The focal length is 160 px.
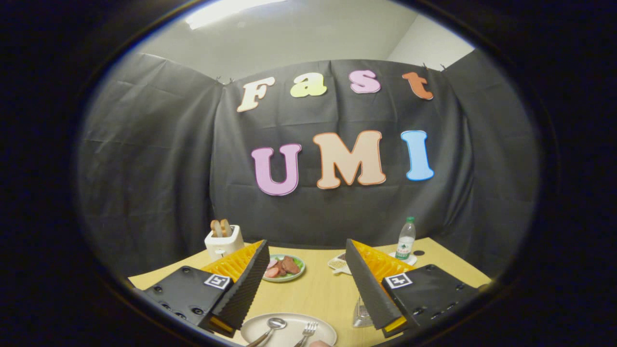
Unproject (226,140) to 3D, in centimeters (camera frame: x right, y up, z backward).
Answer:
(-55.6, 29.8, -89.8)

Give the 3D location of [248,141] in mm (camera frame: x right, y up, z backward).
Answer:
(-371, 259, -857)

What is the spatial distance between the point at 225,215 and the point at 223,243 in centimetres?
51.3

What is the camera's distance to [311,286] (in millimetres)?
417

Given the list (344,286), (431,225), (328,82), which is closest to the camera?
(344,286)

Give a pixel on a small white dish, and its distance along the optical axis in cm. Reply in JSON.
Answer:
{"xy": [338, 263], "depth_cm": 54.8}

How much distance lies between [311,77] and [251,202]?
3.083ft

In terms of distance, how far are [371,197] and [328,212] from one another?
0.23m

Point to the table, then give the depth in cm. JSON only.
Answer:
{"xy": [321, 289], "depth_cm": 39.7}

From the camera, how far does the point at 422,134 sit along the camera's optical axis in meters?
0.65

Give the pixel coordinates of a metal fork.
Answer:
[307, 330]

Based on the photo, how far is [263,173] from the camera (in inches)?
32.85

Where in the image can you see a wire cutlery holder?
(360, 313)

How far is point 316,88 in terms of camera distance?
775 mm

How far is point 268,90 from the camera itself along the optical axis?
2.726 ft

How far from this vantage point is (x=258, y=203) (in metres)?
0.85

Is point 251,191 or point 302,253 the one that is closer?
point 302,253

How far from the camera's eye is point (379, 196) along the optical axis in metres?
0.71

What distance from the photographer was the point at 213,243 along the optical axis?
0.45 m

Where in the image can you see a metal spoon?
(273, 325)

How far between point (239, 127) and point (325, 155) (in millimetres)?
587

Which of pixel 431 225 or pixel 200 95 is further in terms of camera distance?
pixel 200 95

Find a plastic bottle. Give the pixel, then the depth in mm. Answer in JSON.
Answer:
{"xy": [405, 239], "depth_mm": 446}
